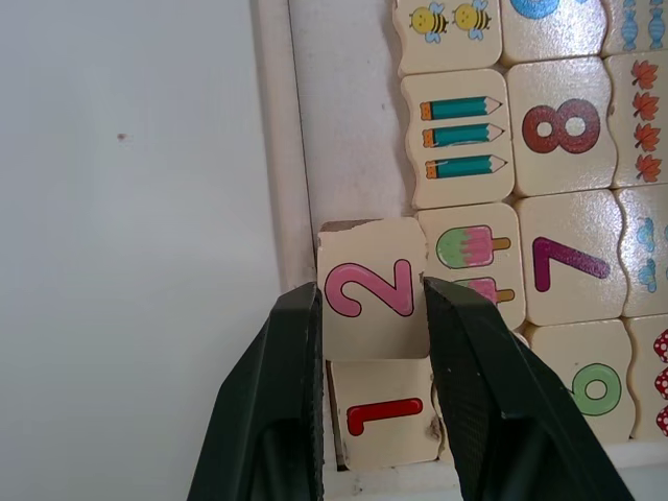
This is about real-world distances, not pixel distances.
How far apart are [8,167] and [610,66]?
164 millimetres

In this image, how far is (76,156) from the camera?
11.1 cm

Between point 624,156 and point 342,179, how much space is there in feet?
0.247

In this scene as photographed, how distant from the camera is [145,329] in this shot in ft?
0.372

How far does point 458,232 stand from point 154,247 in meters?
0.082

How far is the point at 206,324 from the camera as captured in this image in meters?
0.113

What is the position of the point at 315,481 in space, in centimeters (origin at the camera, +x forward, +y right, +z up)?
(6.5, -0.3, -3.7)

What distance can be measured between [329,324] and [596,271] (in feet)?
0.241

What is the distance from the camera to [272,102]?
110mm

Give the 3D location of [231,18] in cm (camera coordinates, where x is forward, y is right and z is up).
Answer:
(11.0, -2.8, 6.3)

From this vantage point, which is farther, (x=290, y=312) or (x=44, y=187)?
(x=44, y=187)

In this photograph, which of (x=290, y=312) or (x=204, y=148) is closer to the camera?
(x=290, y=312)

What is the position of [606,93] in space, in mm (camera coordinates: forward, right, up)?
(107, 72, 41)

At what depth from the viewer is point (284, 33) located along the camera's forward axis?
10.9 cm

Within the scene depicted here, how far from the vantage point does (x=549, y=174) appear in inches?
4.24

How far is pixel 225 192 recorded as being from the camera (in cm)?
11.2

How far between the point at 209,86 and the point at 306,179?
1.45 inches

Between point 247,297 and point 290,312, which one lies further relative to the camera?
point 247,297

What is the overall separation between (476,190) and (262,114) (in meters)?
0.061

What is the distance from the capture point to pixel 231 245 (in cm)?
11.3

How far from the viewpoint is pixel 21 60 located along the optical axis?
110 mm
